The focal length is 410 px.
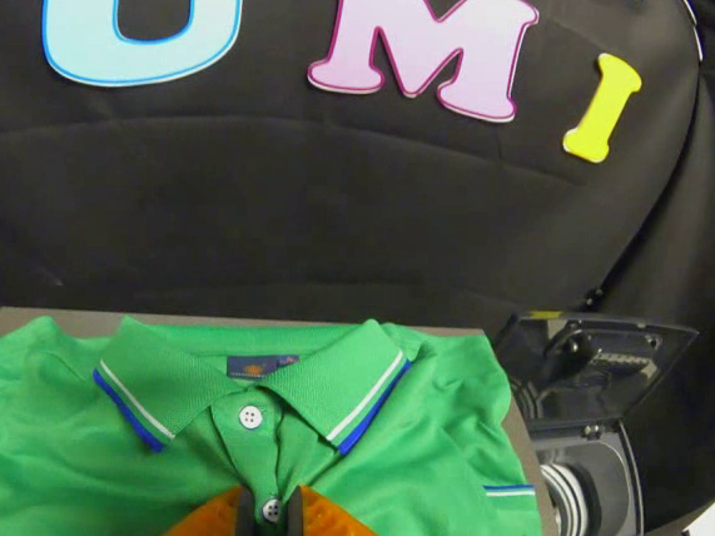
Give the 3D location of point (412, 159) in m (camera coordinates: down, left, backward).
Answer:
(-0.216, -0.101, -0.689)

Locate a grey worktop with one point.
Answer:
(65,318)

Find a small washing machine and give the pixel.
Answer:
(592, 491)

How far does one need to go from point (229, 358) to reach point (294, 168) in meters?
0.50

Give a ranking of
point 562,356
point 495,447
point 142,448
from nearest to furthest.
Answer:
point 142,448 → point 495,447 → point 562,356

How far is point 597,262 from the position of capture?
966 mm

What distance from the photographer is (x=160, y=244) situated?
665 mm

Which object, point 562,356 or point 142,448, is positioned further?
point 562,356

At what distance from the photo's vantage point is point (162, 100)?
0.51m

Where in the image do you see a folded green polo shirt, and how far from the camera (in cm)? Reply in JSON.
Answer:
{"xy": [54, 491], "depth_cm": 11.4}

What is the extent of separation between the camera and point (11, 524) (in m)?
0.09

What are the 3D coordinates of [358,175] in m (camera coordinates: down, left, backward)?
(-0.181, -0.007, -0.687)

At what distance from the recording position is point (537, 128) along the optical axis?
0.69m

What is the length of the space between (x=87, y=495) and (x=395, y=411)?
0.500 ft

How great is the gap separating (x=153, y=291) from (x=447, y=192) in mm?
597

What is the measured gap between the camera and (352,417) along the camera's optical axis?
179 millimetres

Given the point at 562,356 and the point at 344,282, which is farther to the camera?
the point at 344,282

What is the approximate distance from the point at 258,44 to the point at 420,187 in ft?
1.27

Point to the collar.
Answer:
[167, 385]

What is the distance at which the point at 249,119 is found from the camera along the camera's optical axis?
1.893 feet

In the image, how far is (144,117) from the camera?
522mm
